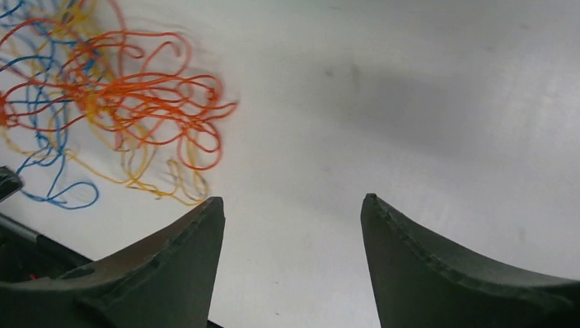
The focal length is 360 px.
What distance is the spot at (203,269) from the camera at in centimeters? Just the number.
11.3
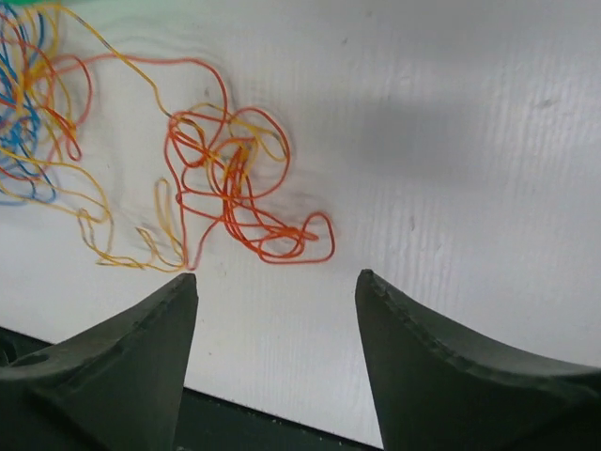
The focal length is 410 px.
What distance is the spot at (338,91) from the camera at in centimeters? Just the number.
21.8
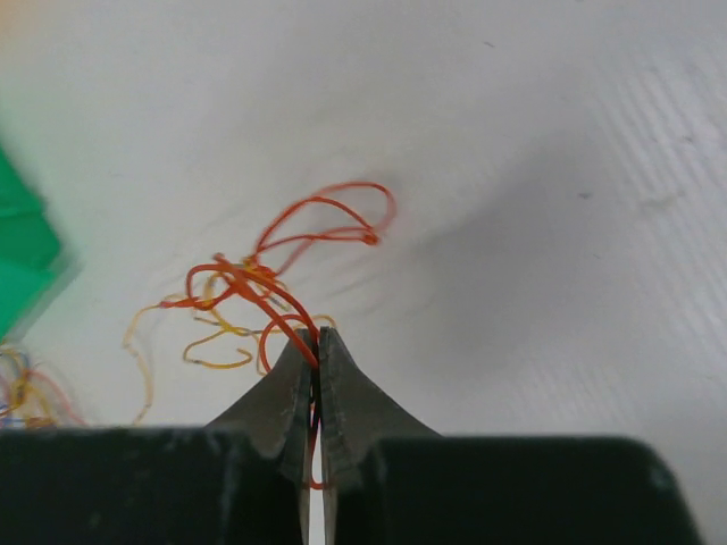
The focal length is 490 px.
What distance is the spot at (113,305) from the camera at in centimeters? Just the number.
31.2
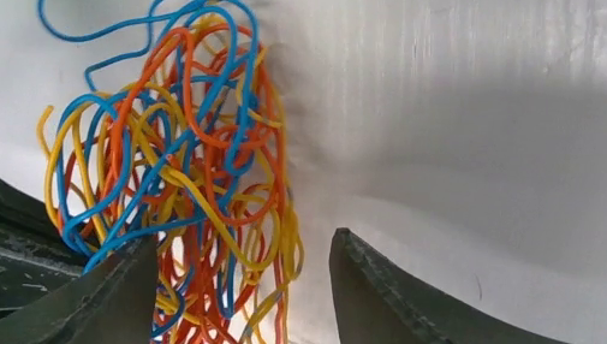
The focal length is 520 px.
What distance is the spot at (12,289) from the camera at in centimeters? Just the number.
14.6
